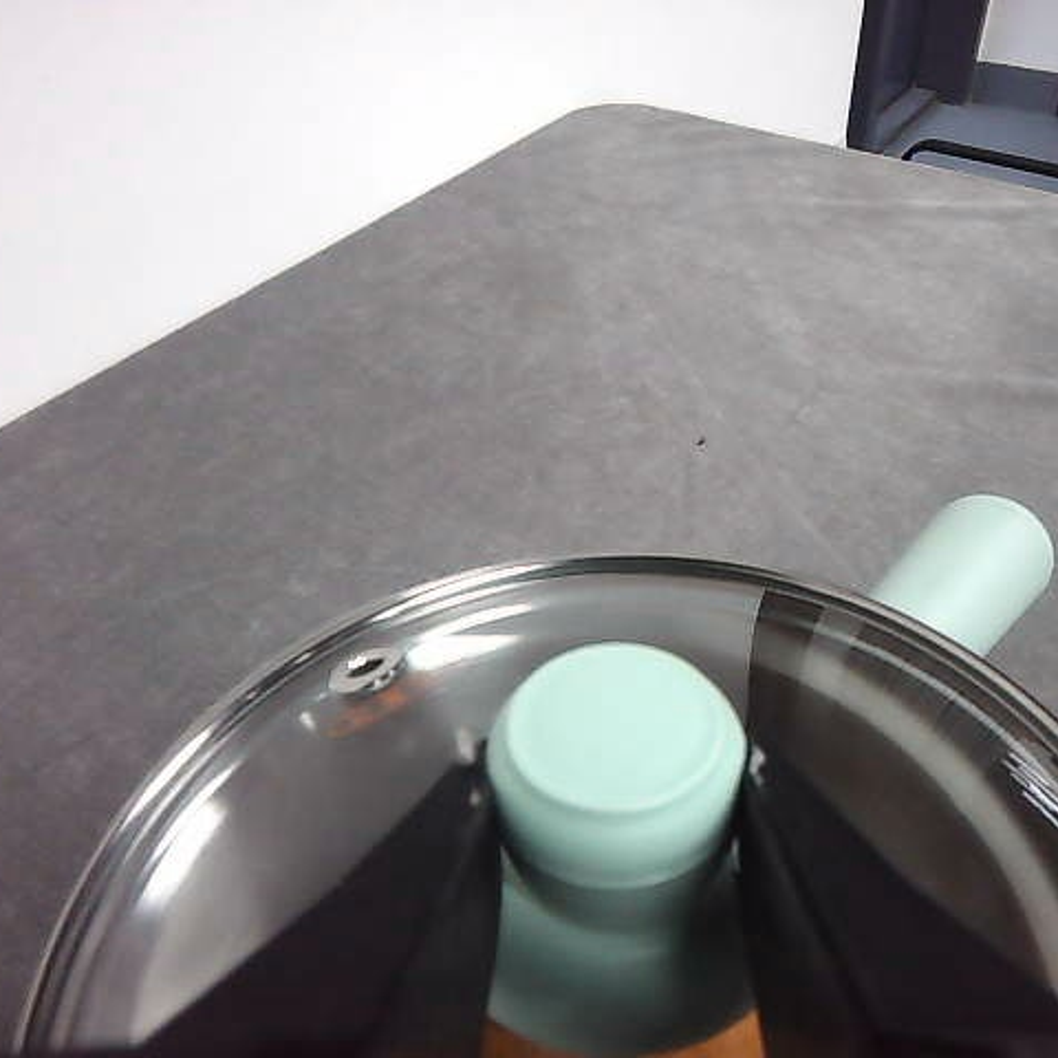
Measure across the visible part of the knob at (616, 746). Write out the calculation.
Actual size: about 3.0 cm
Opposite edges: (616, 644), (616, 889)
Apparent size = 889 - 644 = 245 px
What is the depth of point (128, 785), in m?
0.327
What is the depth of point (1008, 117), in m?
2.928
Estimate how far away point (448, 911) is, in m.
0.088
